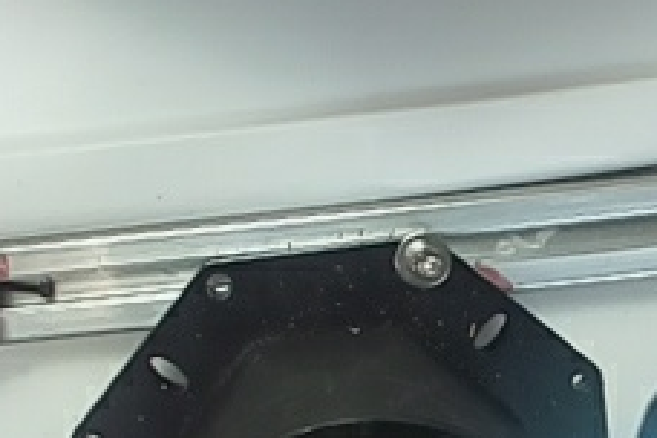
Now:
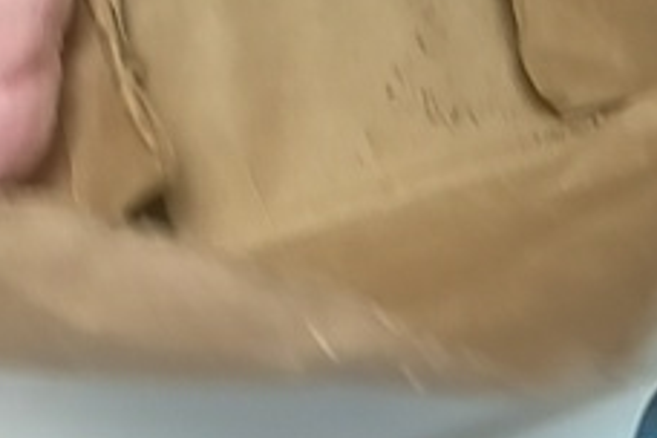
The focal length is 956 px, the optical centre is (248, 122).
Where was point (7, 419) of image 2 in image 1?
[47, 2]
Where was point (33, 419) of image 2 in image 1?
[68, 6]
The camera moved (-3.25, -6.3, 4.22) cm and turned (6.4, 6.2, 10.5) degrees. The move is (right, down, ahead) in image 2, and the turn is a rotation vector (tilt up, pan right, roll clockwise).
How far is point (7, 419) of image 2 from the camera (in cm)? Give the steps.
Same point in image 1: (47, 2)
Lens distortion: small
Corrected for the turn = (47, 2) rotated by (-6.4, -6.2, -10.5) degrees = (-71, 156)
Disparity in y = 156 - 419 = -263 px
Pixels from centre = 156 - 122 = 34 px
Depth = (focal length * move down - pixels from centre * move ahead) / disparity = (956 * (-6.3) - 34 * 4.22) / (-263) = (-6022.8 - 143.48) / (-263) = -6166.28 / (-263) = 23.4 cm
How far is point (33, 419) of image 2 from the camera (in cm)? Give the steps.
Same point in image 1: (68, 6)
Lens distortion: small
Corrected for the turn = (68, 6) rotated by (-6.4, -6.2, -10.5) degrees = (-49, 156)
Disparity in y = 156 - 419 = -263 px
Pixels from centre = 156 - 122 = 34 px
Depth = (focal length * move down - pixels from centre * move ahead) / disparity = (956 * (-6.3) - 34 * 4.22) / (-263) = (-6022.8 - 143.48) / (-263) = -6166.28 / (-263) = 23.4 cm
